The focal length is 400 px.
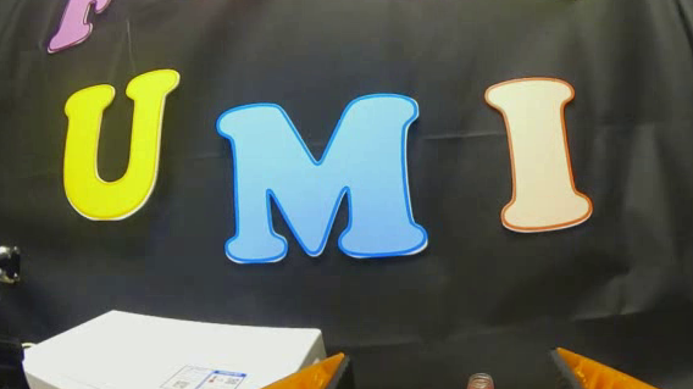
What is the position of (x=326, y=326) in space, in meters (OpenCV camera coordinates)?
(-0.043, 0.250, 0.629)

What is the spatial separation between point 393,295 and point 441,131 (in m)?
0.318

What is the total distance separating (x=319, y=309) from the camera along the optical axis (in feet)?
2.081

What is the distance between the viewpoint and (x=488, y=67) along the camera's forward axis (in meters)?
0.613

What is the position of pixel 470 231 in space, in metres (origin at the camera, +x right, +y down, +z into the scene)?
(0.200, 0.068, 0.611)

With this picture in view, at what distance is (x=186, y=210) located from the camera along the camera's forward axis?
65.3 cm

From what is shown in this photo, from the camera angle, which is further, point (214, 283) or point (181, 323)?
point (214, 283)

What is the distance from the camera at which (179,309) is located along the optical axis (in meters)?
0.651

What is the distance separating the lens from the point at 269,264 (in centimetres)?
64.6

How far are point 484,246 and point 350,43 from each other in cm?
45.5

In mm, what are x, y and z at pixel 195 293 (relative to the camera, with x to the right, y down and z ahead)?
(-283, 197, 652)

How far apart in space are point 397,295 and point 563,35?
62.0cm

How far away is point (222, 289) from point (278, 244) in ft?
0.474

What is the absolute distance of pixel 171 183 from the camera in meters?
0.653

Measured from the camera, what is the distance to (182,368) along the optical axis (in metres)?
0.406

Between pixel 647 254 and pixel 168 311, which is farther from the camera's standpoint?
pixel 168 311

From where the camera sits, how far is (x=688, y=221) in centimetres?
50.1

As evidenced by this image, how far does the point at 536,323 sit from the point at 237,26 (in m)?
0.804

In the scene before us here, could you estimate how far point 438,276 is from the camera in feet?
2.014

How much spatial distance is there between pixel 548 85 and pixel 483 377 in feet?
1.797
